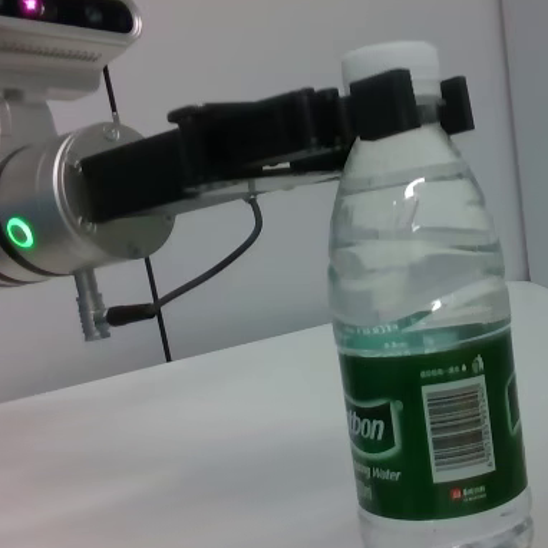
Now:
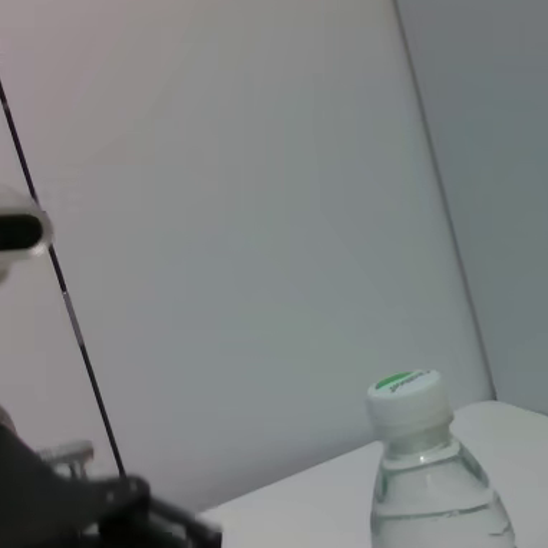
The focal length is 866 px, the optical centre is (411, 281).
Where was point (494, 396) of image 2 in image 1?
[527, 277]
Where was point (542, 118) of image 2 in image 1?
out of view
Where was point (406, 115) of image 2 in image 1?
out of view
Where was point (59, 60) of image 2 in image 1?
out of view
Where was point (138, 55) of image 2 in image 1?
out of view
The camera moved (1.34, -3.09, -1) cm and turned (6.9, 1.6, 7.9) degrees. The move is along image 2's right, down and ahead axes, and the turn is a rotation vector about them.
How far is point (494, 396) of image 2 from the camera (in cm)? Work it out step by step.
Same point in image 1: (527, 277)
Lens distortion: small
Without the rotation = (527, 277) rotated by (-6.9, -1.6, -7.9) degrees = (509, 367)
Parallax in y = 367 − 396 = -29 px
Pixels from centre = 367 − 281 = 86 px
Depth = (focal length × move down − pixels from centre × move ahead) / parallax = (866 × (-3.09) − 86 × (-1)) / (-29) = (-2675.94 − (-86)) / (-29) = -2589.94 / (-29) = 89.3 cm
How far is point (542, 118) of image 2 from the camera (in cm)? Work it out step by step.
Same point in image 1: out of view, so can't triangulate
Depth ≈ 66.7 cm
